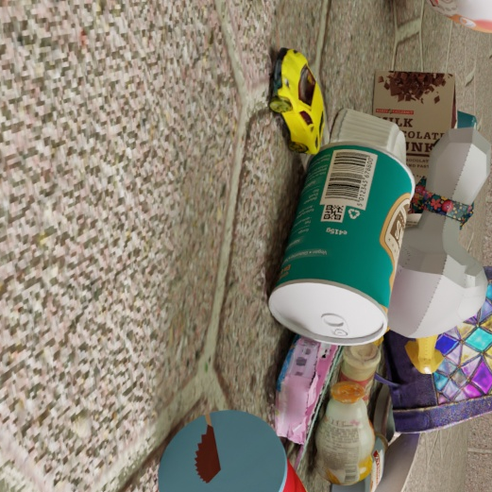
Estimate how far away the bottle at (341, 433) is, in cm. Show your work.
Opposite edges: (345, 381), (345, 485)
True size ≈ 11.0 cm
Apparent size = 485 - 381 = 104 px
Focal length ≈ 870 px
Distance = focal length × true size / apparent size = 870 × 11.0 / 104 = 92.0 cm
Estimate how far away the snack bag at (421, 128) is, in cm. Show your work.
Opposite edges: (418, 71), (418, 184)
True size ≈ 13.9 cm
Apparent size = 184 - 71 = 113 px
Distance = focal length × true size / apparent size = 870 × 13.9 / 113 = 107.0 cm
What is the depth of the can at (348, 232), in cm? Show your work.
Opposite edges: (360, 145), (322, 341)
True size ≈ 17.2 cm
Apparent size = √((360 - 322)² + (341 - 145)²) = 200 px
Distance = focal length × true size / apparent size = 870 × 17.2 / 200 = 74.8 cm
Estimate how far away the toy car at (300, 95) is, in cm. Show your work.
Opposite edges: (302, 53), (291, 150)
True size ≈ 7.8 cm
Apparent size = √((302 - 291)² + (150 - 53)²) = 98 px
Distance = focal length × true size / apparent size = 870 × 7.8 / 98 = 69.2 cm
